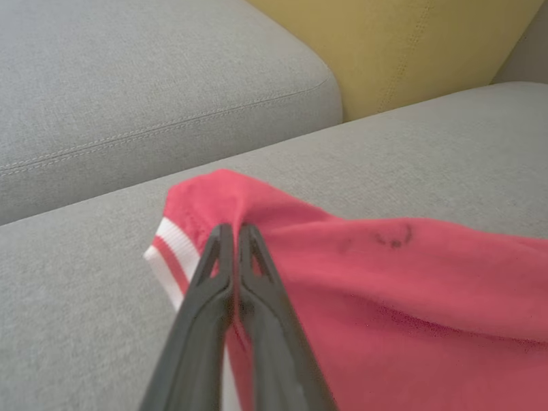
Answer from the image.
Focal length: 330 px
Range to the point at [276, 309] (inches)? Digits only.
3

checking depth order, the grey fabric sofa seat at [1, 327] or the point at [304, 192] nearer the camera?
grey fabric sofa seat at [1, 327]

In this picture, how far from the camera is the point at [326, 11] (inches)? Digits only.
22

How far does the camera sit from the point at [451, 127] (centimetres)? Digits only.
39

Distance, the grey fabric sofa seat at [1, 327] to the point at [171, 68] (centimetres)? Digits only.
35

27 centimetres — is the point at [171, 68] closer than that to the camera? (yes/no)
No

